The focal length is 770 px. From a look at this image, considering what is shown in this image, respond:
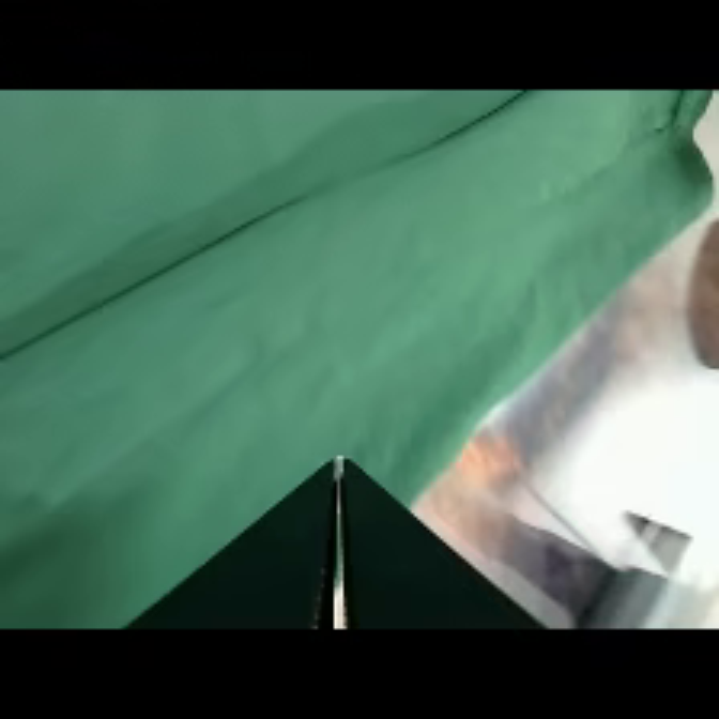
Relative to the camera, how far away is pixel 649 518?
0.51 meters

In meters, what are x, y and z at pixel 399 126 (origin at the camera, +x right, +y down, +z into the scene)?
(0.023, -0.087, 0.272)

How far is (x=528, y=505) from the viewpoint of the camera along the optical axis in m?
0.40

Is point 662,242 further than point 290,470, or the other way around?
point 662,242

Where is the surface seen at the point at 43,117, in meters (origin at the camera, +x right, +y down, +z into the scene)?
(-0.070, -0.061, 0.185)

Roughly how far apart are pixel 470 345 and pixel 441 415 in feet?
0.11

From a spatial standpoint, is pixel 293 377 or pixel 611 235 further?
pixel 611 235

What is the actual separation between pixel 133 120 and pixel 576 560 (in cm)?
35.7

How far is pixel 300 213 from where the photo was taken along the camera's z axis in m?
0.24

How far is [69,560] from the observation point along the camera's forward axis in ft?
0.68

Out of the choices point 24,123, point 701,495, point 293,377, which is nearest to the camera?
point 24,123

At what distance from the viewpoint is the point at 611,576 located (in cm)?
48.0

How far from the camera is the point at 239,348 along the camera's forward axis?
236mm

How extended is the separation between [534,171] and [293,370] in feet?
0.50

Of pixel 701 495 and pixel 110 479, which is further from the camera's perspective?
pixel 701 495

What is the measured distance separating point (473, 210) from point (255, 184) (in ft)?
0.36

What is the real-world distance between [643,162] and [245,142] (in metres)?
0.26

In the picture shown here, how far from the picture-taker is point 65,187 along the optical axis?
19.1cm

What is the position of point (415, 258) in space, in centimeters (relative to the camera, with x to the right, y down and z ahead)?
(3.0, -4.2, 28.7)

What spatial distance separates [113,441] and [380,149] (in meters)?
0.14

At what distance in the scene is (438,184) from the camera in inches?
11.39

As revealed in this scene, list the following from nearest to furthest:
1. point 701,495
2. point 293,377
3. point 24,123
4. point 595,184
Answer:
point 24,123
point 293,377
point 595,184
point 701,495

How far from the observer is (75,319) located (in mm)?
200
